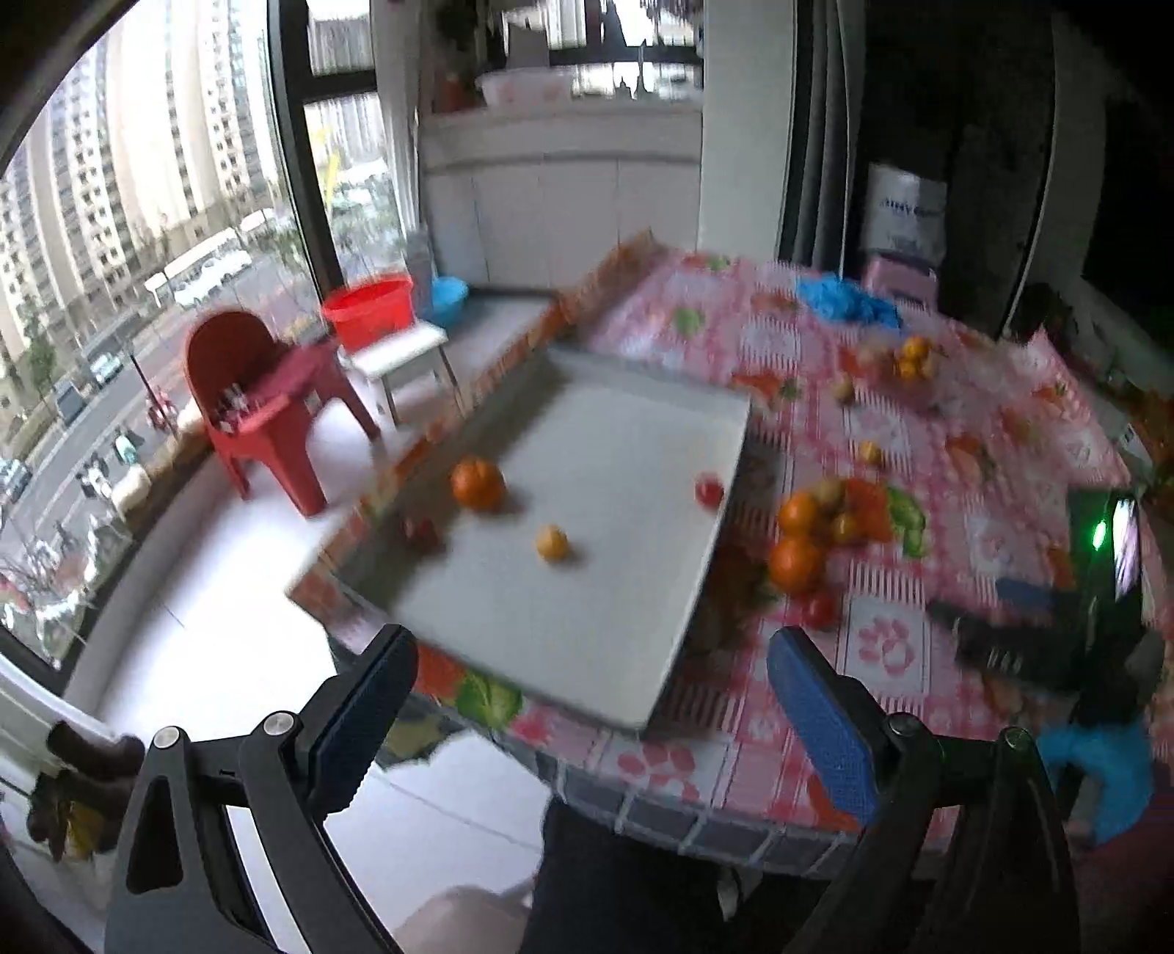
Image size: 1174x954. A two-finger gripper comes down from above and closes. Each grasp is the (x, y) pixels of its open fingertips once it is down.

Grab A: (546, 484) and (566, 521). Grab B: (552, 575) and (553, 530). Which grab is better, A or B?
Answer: B

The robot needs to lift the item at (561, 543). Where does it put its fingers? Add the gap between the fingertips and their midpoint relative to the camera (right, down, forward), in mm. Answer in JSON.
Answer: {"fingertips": [[504, 556], [602, 547]], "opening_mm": 66, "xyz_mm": [-26, 33, 303]}

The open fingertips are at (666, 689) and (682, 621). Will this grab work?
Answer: No

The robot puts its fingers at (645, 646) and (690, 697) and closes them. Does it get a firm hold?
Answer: Yes

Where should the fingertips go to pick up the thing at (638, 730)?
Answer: [[656, 627], [696, 676]]

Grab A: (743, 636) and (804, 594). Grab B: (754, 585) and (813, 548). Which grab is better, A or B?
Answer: B

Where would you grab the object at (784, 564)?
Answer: [[776, 606], [828, 567]]

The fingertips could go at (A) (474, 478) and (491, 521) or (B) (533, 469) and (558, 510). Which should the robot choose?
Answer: A

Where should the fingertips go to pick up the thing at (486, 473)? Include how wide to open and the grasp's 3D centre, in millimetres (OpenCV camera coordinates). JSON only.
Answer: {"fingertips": [[433, 516], [526, 474]], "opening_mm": 78, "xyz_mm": [-84, -5, 333]}

